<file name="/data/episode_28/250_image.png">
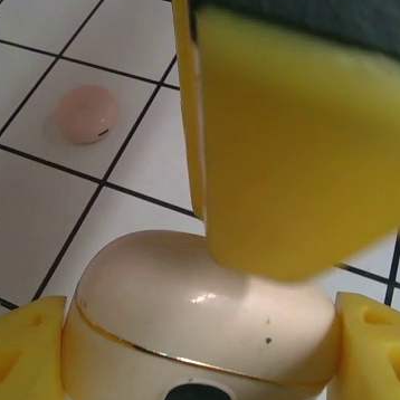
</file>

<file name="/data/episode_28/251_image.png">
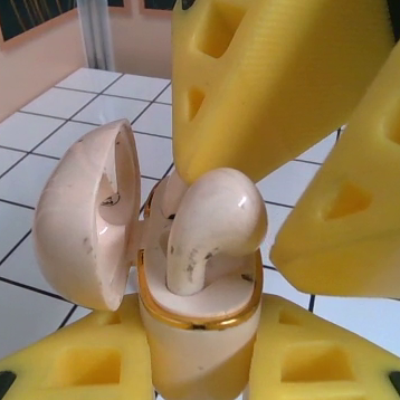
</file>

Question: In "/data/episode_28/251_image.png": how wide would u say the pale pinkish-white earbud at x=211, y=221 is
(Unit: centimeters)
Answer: 1.2 cm

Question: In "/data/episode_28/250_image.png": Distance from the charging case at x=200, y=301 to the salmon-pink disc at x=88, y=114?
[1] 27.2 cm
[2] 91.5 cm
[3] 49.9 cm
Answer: 1

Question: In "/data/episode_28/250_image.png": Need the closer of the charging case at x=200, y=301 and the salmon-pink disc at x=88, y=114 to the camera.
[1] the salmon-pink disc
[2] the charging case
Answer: 2

